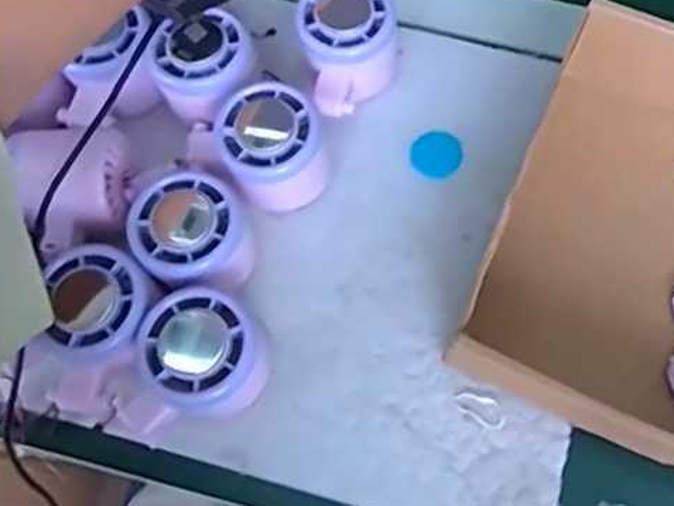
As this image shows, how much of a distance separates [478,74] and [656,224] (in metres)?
0.136

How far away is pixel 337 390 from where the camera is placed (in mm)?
425

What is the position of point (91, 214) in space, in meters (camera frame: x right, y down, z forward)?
(-0.123, -0.021, 0.419)

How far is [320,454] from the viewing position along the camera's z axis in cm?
41.6

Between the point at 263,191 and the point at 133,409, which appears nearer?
the point at 133,409

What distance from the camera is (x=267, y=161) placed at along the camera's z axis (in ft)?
1.332

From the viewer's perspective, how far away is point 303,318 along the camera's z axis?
0.434 meters

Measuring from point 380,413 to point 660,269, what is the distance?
0.170m

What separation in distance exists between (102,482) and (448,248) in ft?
1.347

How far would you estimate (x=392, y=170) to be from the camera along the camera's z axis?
1.486ft

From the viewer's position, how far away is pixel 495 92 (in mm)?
455

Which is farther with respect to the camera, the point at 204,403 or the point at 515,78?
the point at 515,78

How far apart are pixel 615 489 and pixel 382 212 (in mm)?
191

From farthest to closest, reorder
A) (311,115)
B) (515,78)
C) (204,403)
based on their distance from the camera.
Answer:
(515,78), (311,115), (204,403)

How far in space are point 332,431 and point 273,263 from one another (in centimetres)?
9.6

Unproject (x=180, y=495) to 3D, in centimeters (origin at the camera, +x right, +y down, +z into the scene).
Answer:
(-10.5, 16.6, 57.5)

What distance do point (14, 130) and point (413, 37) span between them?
22.7 centimetres

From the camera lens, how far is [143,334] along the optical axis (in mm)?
385

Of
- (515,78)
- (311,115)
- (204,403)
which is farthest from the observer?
(515,78)

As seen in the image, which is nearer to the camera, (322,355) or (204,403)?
(204,403)

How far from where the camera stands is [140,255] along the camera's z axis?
39.5cm

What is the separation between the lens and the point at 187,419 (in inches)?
16.39

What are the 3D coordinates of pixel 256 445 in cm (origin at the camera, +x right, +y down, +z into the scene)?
(-3.9, 9.7, 41.8)
